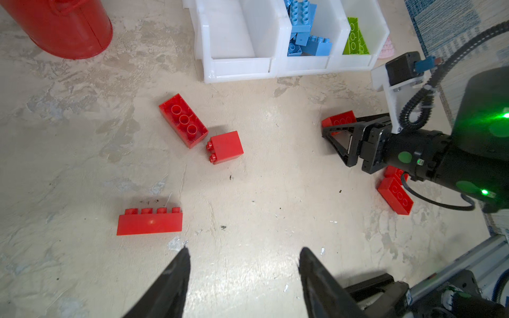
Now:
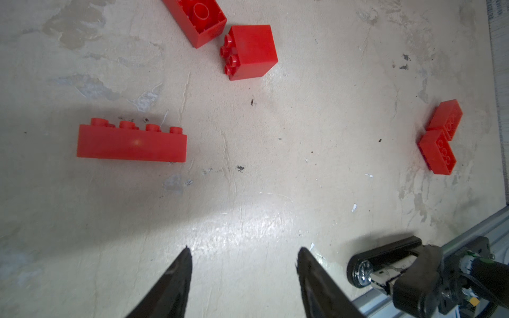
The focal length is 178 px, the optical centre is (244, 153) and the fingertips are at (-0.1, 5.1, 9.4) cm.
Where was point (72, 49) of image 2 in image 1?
[114, 163]
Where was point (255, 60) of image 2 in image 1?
[227, 155]
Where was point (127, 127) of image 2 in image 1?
[145, 212]
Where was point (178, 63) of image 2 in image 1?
[178, 159]
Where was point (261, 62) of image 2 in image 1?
[231, 156]
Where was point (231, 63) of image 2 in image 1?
[212, 158]
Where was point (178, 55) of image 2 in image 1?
[178, 154]
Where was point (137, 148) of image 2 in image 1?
[152, 225]
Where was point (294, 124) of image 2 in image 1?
[264, 188]
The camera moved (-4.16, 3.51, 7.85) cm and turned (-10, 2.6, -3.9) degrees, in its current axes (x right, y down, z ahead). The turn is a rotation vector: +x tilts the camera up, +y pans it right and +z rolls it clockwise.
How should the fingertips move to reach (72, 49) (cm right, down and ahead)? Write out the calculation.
Same point in image 1: (114, 163)
Lens distortion: small, but non-square pixels can throw off triangulation
Depth by eye ≈ 13.4 cm
Right of the camera ≈ -13.0 cm
Down from the camera ≈ -7.3 cm
From the fingertips = (right, down, depth) - fingertips = (-13.0, -7.3, 13.4) - (-0.1, 5.1, 9.4) = (-12.9, -12.4, 4.0) cm
Between the fingers? no
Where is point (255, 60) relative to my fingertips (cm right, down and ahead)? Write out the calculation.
Same point in image 1: (227, 155)
Lens distortion: small, but non-square pixels can throw off triangulation
Depth by eye ≈ 15.4 cm
Right of the camera ≈ 0.9 cm
Down from the camera ≈ -7.6 cm
From the fingertips = (right, down, depth) - fingertips = (0.9, -7.6, 15.4) - (-0.1, 5.1, 9.4) = (1.0, -12.7, 6.0) cm
Between the fingers? no
